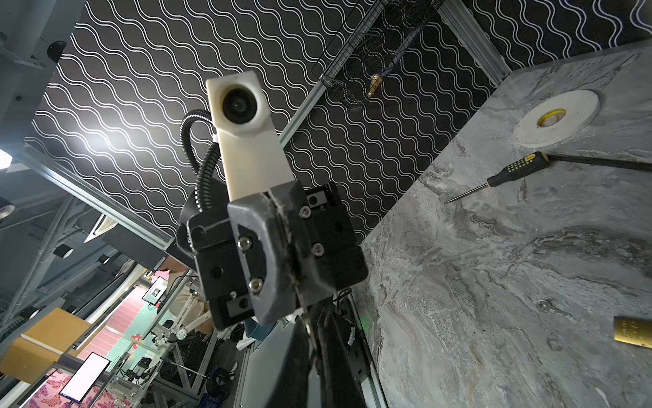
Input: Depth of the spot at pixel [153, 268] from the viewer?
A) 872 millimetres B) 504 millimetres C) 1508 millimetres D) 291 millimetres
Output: A)
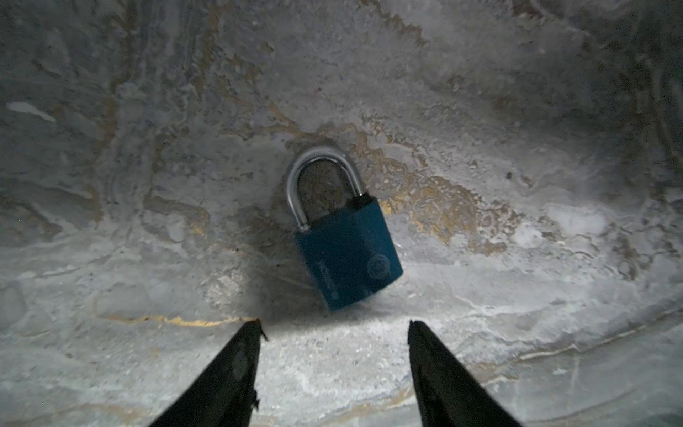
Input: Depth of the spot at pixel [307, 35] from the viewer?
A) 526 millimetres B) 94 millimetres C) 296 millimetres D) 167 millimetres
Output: B)
